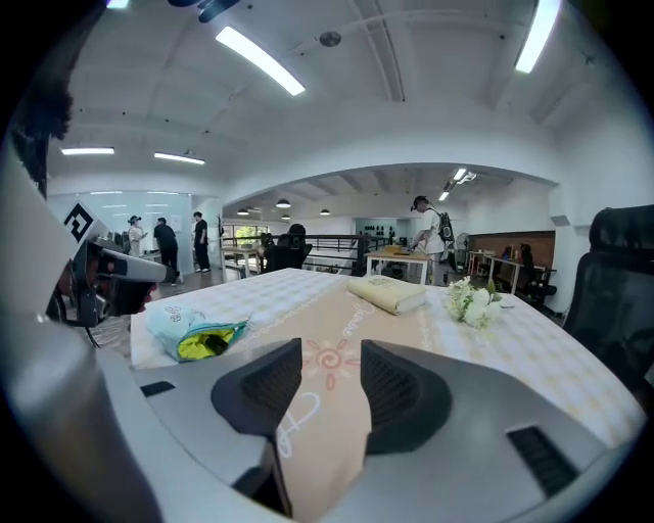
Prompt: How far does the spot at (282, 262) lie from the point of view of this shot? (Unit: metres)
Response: It's roughly 1.726 m from the lens.

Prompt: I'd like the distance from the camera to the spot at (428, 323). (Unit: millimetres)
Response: It's about 321 mm away.

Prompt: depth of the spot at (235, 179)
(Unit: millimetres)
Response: Depth: 3766 mm.

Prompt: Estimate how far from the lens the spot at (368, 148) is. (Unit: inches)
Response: It's about 87.9 in away.

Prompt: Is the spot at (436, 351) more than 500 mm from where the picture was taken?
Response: no

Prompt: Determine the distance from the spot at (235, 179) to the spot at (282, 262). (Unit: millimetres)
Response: Roughly 3921 mm in a straight line.

